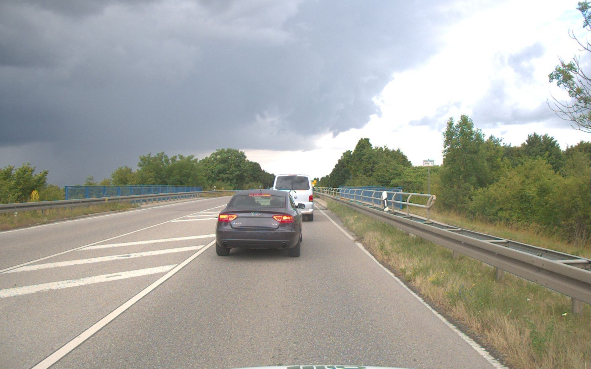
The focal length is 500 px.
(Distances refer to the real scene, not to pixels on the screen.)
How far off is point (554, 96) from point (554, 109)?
0.33m

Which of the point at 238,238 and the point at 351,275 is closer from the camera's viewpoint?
the point at 351,275

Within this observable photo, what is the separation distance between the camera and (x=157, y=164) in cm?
5691

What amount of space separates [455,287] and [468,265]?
1.46 meters

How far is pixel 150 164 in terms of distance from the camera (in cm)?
5665

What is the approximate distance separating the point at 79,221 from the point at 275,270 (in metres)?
14.0

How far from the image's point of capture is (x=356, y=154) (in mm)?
65594

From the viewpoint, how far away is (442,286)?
6962 mm

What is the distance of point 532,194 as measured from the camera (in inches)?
681

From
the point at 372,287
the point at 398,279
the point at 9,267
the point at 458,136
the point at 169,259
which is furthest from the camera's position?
the point at 458,136

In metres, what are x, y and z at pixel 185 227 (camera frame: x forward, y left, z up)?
(17.86, 4.14, -1.56)

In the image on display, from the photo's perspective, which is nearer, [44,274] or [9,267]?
[44,274]

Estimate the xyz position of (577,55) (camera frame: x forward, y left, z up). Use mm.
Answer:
(11276, -6283, 2719)

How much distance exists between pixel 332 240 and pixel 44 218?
1184 centimetres

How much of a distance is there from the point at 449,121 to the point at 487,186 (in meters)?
4.00

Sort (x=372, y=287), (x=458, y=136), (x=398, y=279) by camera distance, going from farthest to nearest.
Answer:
(x=458, y=136)
(x=398, y=279)
(x=372, y=287)

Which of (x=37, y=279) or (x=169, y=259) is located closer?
(x=37, y=279)

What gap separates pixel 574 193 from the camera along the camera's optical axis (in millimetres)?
14086

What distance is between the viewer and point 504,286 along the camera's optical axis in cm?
687

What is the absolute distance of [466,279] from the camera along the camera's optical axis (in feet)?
22.7

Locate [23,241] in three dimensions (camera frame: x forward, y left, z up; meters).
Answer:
(13.02, 7.26, -1.50)

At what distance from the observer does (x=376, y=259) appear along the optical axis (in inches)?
412

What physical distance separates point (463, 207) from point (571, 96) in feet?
36.3
